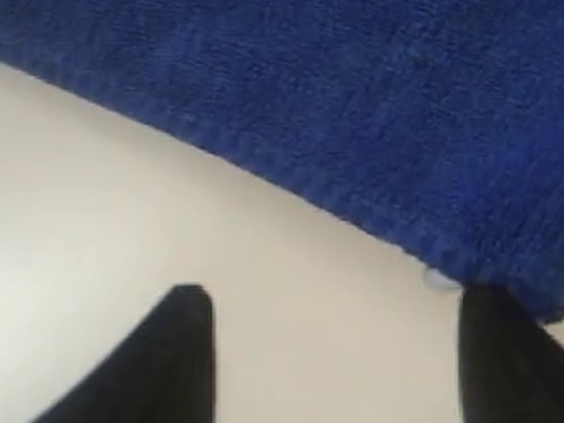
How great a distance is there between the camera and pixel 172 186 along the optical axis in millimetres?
194

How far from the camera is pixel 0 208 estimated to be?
0.216 metres

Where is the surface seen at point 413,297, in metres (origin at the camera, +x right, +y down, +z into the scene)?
(0.028, 0.018, 0.176)

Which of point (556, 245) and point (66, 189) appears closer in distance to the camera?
point (556, 245)

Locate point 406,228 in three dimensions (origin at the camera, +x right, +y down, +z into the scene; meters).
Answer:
(0.022, 0.003, 0.147)

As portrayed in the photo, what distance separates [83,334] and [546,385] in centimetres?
14.8

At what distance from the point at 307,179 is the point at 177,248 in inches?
1.95

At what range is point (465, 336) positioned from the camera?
111 millimetres

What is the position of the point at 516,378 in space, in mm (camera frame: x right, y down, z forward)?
(25, 18, 90)

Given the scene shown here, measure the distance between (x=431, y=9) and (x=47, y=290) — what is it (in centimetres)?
12.2

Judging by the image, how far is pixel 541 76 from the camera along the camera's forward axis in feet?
0.459

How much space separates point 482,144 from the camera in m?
0.143

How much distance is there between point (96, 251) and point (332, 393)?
66mm

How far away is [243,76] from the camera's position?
173mm

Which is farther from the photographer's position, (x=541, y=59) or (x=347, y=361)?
(x=347, y=361)

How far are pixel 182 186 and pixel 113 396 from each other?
107mm

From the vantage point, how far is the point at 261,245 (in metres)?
0.188

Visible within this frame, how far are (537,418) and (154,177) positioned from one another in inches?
5.05

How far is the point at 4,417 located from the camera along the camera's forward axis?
23.0 centimetres

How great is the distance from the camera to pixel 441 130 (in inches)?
5.82
